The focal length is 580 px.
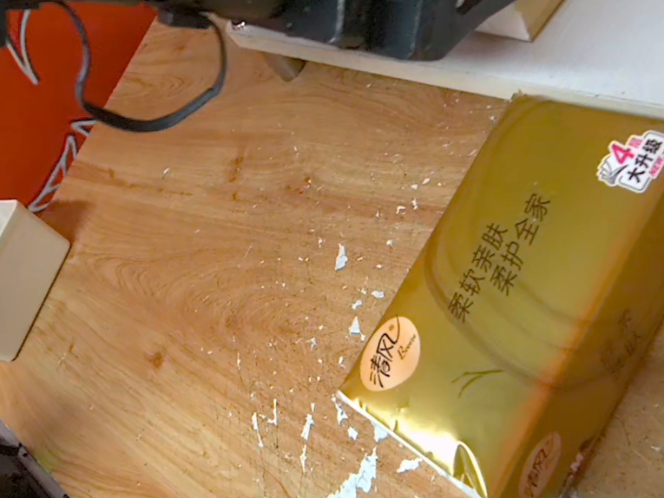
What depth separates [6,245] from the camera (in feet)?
1.89

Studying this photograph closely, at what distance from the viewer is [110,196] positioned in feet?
2.07

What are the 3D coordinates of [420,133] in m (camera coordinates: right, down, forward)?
(0.060, -0.074, 0.407)

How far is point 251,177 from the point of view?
0.50 metres

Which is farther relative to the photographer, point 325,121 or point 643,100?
point 325,121

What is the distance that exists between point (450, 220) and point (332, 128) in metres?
0.22

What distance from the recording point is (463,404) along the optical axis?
215 mm

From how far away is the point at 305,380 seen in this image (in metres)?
0.36

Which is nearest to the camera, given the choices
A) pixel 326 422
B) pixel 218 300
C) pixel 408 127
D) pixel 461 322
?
pixel 461 322

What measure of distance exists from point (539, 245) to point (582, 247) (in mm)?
16

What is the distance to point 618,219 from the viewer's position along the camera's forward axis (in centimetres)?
22.3

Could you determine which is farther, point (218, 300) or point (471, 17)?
point (218, 300)

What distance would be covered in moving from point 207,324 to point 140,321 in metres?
0.09

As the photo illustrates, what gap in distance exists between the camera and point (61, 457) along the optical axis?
0.47 metres

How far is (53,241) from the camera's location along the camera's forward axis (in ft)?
2.02

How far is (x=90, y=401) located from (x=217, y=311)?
0.468ft

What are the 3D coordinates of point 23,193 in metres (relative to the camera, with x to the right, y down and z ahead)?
(-0.400, -0.065, 0.748)

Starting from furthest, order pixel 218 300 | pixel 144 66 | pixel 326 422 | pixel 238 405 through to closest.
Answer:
pixel 144 66 → pixel 218 300 → pixel 238 405 → pixel 326 422

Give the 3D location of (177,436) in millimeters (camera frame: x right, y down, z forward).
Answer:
(-109, 124, 403)

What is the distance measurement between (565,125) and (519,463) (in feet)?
0.43

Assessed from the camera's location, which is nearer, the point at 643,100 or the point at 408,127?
the point at 643,100

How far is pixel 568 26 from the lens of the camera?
0.29 m

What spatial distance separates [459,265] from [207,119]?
404 millimetres
